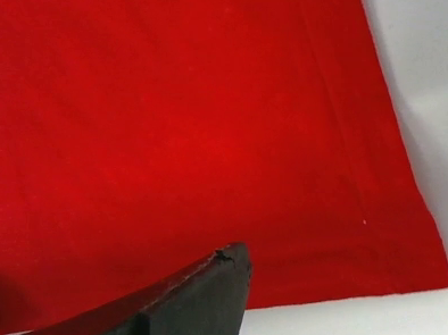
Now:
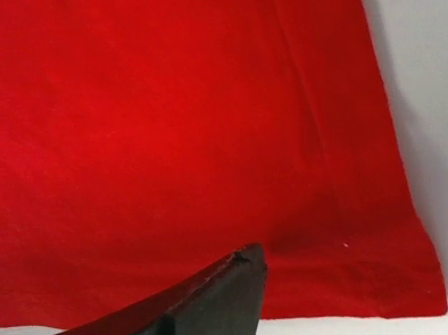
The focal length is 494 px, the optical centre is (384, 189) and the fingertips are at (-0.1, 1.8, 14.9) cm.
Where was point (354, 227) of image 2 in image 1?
[371, 211]
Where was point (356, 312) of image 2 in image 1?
[375, 291]
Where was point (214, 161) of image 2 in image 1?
[260, 159]
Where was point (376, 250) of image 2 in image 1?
[389, 229]
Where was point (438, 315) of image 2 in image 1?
[444, 287]
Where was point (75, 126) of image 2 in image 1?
[156, 136]
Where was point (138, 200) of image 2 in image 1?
[199, 197]
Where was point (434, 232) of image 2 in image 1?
[436, 211]
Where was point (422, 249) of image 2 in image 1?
[427, 226]
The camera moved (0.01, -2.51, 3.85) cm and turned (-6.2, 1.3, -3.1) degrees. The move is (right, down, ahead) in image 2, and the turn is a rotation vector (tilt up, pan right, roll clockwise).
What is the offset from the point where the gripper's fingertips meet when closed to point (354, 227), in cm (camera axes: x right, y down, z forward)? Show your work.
In image 1: (371, 211)
Lens distortion: small
Corrected for the turn = (371, 211) rotated by (6.2, -1.3, 3.1) degrees = (360, 156)
Parallax in y = 156 - 227 = -71 px
Pixels from centre = 156 - 189 = -33 px
Depth = (focal length × move down - pixels from centre × move ahead) / parallax = (494 × (-2.51) - (-33) × 3.85) / (-71) = (-1239.94 - (-127.05)) / (-71) = -1112.89 / (-71) = 15.7 cm
Right of the camera = (x - centre x) × depth / focal length = (354 - 384) × 15.7 / 494 = -1.0 cm
Down from the camera = (y - centre y) × depth / focal length = (227 - 189) × 15.7 / 494 = 1.2 cm
Offset = (right, down, depth) - fingertips = (-1.0, 1.2, 15.7) - (-0.1, 1.8, 14.9) = (-0.9, -0.6, 0.8) cm
Is that point where the fingertips would close? maybe
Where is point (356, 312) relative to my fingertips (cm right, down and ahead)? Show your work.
In image 1: (375, 291)
Lens distortion: small
Corrected for the turn = (375, 291) rotated by (6.2, -1.3, 3.1) degrees = (360, 235)
Parallax in y = 235 - 312 = -77 px
Pixels from centre = 235 - 189 = 46 px
Depth = (focal length × move down - pixels from centre × move ahead) / parallax = (494 × (-2.51) - 46 × 3.85) / (-77) = (-1239.94 - 177.1) / (-77) = -1417.04 / (-77) = 18.4 cm
Right of the camera = (x - centre x) × depth / focal length = (356 - 384) × 18.4 / 494 = -1.0 cm
Down from the camera = (y - centre y) × depth / focal length = (312 - 189) × 18.4 / 494 = 4.6 cm
Offset = (right, down, depth) - fingertips = (-1.0, 4.6, 18.4) - (-0.1, 1.8, 14.9) = (-0.9, 2.8, 3.5) cm
Is that point where the fingertips would close? no
